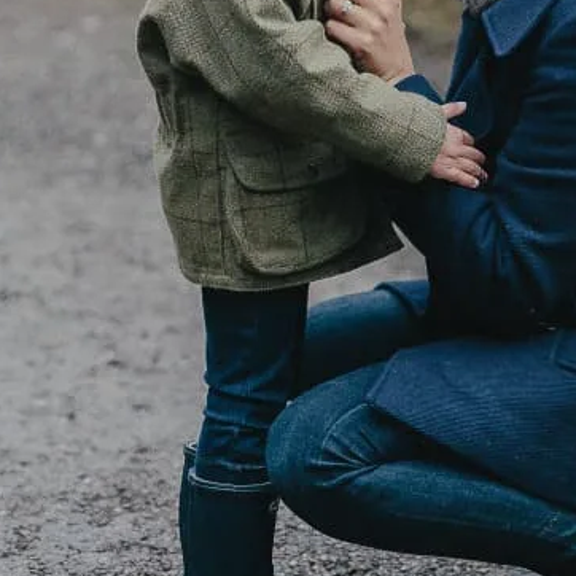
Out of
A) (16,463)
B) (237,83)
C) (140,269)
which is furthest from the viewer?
(140,269)

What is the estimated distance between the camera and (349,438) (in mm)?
3171

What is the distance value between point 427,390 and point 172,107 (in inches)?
23.2

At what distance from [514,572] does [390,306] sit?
670 mm

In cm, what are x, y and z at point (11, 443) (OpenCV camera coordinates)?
(-61, 34, 474)

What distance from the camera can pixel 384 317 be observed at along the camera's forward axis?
360 centimetres

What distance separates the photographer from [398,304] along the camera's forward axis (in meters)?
3.62

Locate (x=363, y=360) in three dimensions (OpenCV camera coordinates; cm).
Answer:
(13, 12, 357)

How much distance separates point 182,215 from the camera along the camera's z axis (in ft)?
10.7

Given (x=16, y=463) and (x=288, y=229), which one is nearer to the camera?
(x=288, y=229)

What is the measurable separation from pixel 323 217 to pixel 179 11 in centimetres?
39

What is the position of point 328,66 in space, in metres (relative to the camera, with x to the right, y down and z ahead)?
(0.06, -0.33, 3.08)

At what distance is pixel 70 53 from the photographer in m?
8.73

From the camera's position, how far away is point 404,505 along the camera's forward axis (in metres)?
3.16

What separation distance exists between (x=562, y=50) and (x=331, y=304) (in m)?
0.79

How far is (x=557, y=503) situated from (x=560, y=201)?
0.47m

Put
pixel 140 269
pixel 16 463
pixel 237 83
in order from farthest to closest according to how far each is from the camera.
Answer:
pixel 140 269
pixel 16 463
pixel 237 83

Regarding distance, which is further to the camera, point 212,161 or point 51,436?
point 51,436

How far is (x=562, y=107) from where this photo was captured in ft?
10.0

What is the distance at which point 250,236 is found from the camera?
10.6ft

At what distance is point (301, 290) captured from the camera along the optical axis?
11.0 feet

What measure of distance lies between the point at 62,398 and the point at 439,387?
199 cm
